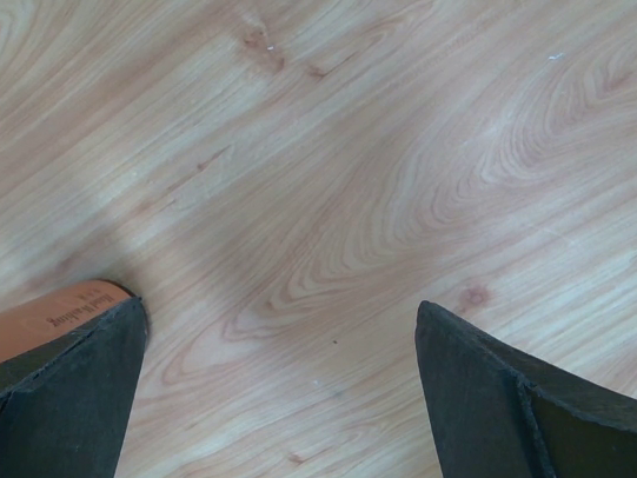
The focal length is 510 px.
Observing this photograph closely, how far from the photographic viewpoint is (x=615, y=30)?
0.852 feet

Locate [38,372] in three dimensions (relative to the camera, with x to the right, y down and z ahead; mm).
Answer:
(-49, 23, 85)

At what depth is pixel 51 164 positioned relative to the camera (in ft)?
0.871

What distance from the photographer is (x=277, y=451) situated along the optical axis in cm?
28.0

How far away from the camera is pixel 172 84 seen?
262mm

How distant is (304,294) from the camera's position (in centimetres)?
27.2

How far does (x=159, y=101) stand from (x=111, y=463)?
0.644 feet

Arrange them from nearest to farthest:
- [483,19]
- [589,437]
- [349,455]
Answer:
[589,437], [483,19], [349,455]

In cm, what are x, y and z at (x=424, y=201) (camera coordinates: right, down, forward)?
(5.4, -1.9, 26.7)

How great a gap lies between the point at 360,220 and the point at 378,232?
1.1 centimetres

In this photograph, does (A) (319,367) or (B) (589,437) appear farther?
(A) (319,367)

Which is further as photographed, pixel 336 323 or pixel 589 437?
pixel 336 323

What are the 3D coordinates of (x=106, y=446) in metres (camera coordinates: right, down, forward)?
(-0.049, 0.048, 0.112)

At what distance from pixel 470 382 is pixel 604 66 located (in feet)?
0.722

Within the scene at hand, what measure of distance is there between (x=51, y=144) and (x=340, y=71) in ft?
0.520

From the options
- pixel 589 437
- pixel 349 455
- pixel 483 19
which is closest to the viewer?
pixel 589 437

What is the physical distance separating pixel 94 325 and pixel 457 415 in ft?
0.278

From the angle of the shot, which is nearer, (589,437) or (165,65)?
(589,437)

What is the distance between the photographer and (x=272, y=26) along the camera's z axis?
259 mm

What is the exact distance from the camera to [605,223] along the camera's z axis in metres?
0.268

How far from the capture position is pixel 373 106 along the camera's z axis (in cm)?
26.3

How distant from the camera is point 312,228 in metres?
0.269

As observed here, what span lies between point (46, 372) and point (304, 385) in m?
0.203
